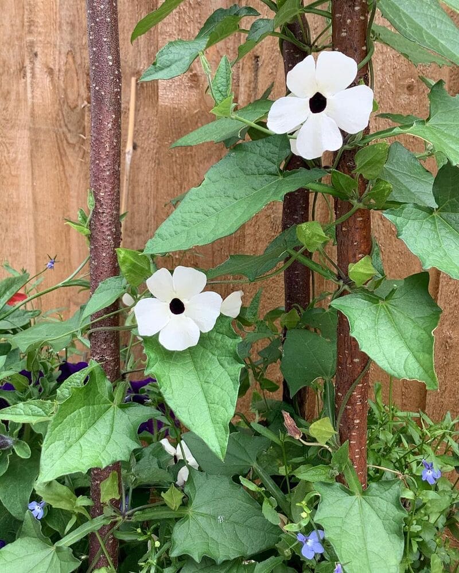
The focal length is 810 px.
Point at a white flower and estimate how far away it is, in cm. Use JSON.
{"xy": [321, 104], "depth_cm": 30.8}
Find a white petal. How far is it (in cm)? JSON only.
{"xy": [351, 108], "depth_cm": 29.9}
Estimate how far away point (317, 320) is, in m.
0.422
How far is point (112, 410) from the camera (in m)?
0.351
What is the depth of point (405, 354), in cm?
30.2
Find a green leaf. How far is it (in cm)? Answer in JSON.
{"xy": [230, 195], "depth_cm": 31.4}
